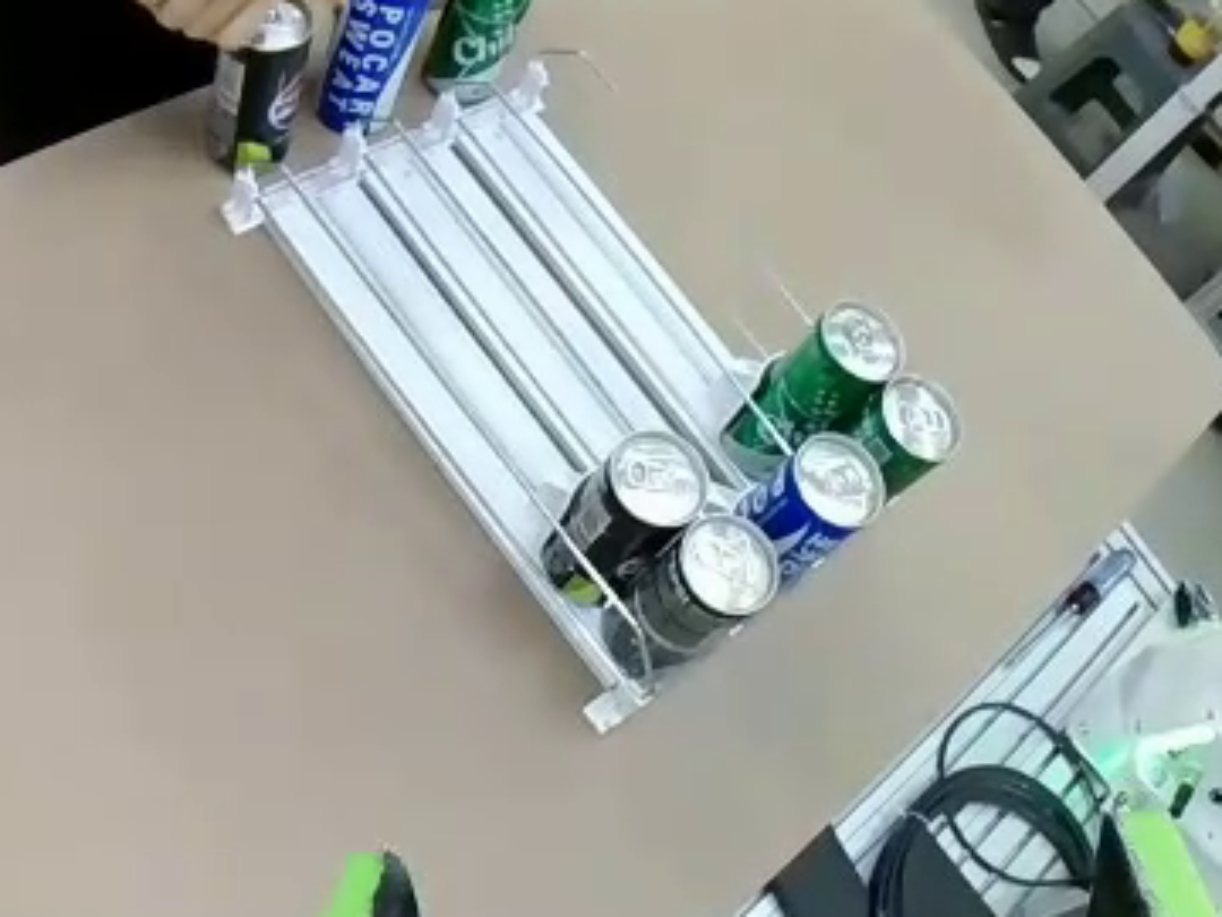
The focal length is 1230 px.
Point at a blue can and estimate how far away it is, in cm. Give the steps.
Position in the image: (826, 490)
Endpoints: (768, 535), (870, 455)
Size in the image = √((870 − 768)² + (535 − 455)²) = 130 px
Actual size ≈ 6.6 cm
Depth = focal length × actual size ÷ size in the image = 1230 × 6.6 ÷ 130 = 62.4 cm
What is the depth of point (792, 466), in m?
0.605
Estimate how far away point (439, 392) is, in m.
0.697
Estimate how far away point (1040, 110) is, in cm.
261.5
